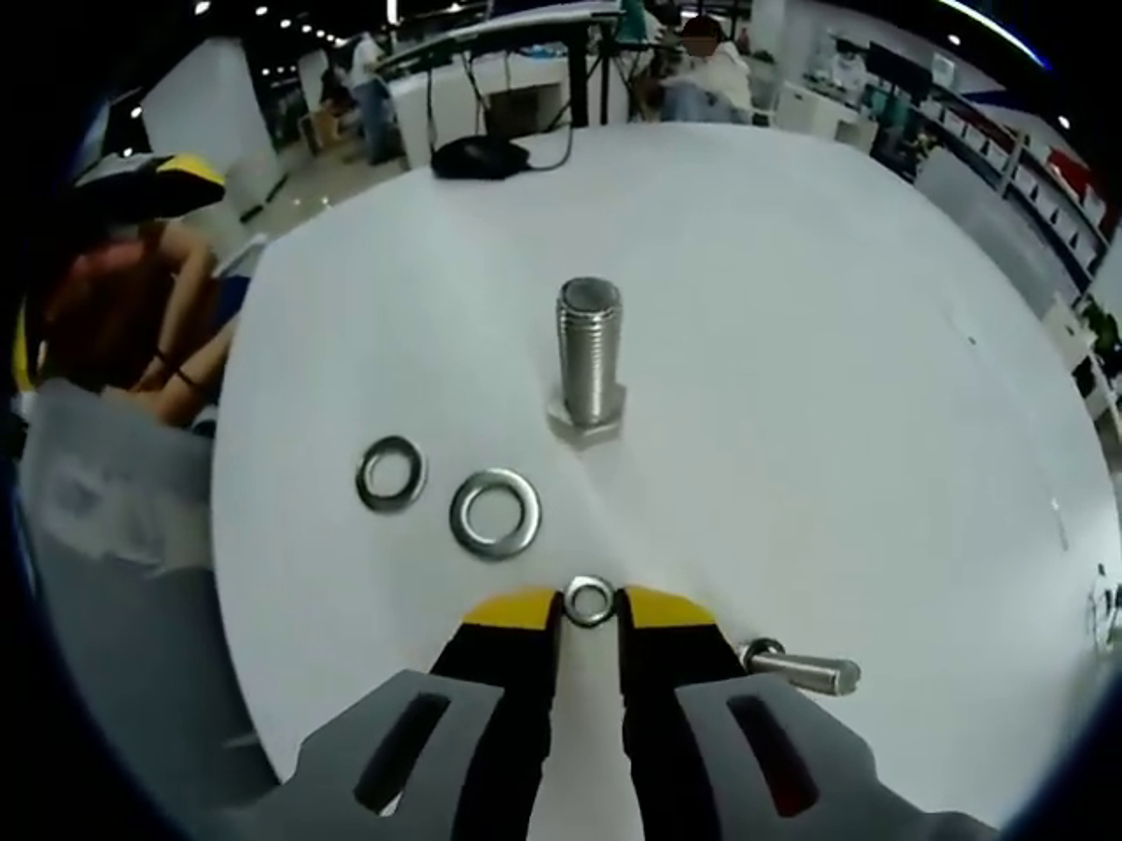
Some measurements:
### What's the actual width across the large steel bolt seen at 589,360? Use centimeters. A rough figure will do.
2

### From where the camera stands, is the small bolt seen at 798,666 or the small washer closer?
small bolt

